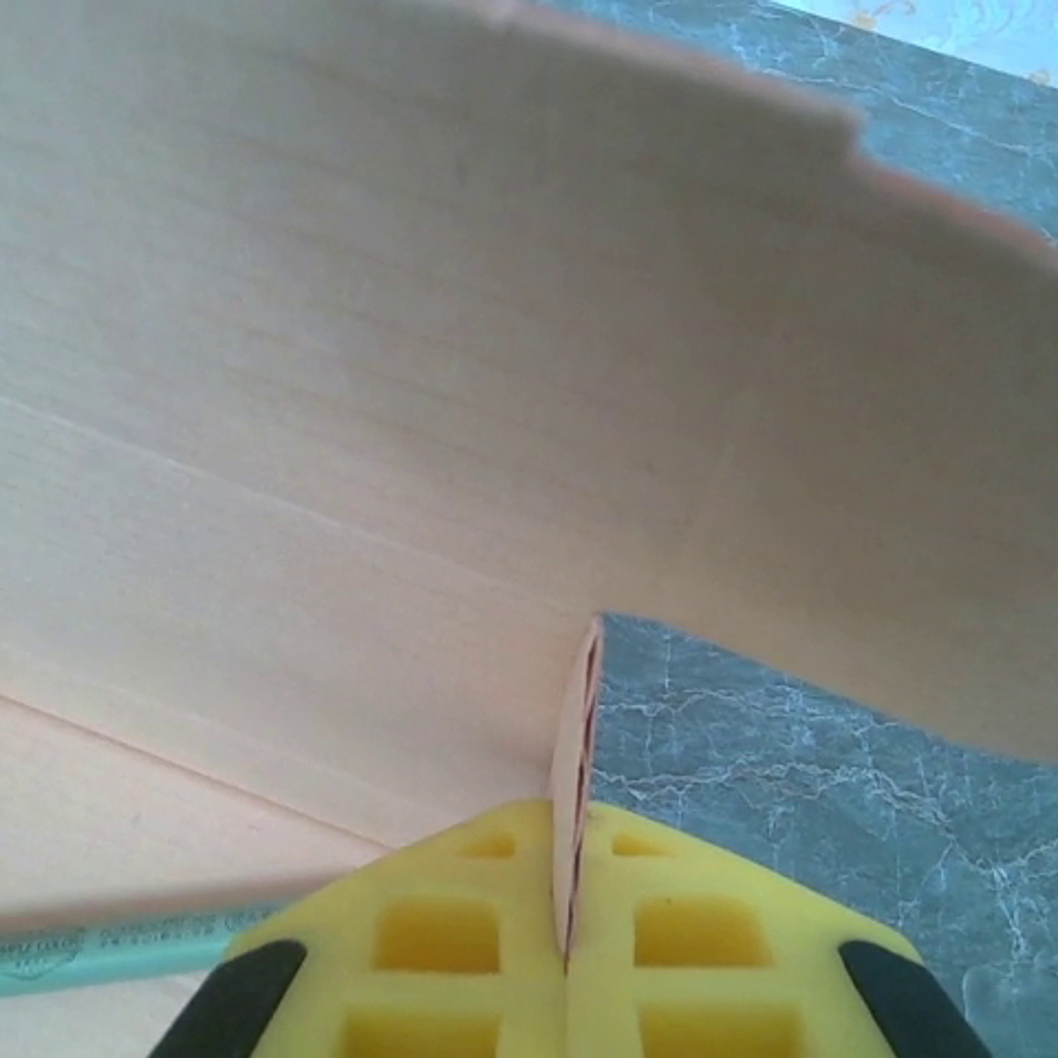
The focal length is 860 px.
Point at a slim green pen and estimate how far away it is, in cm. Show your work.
Location: (47, 959)
Edge pixels: (68, 926), (75, 985)
Apparent size = sqrt((75 - 68)^2 + (985 - 926)^2) = 59 px
Physical size: about 1.1 cm
Depth = focal length * physical size / apparent size = 860 * 1.1 / 59 = 16.0 cm
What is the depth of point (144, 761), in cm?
19.0
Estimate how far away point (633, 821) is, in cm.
8.5
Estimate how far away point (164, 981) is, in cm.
17.3
